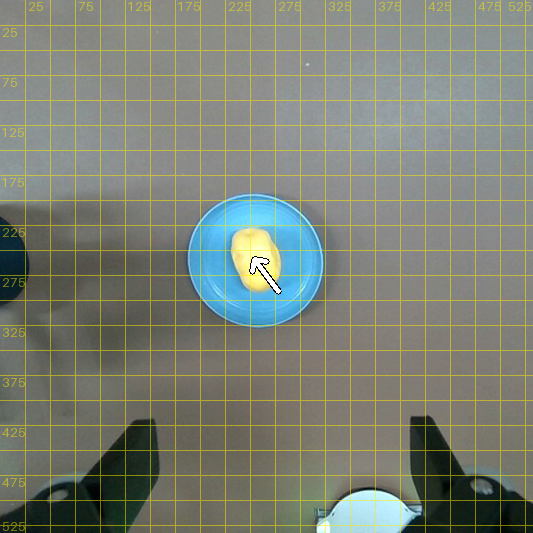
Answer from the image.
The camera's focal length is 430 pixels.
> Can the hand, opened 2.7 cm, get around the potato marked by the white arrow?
Nope
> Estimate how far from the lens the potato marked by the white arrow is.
57.4 cm
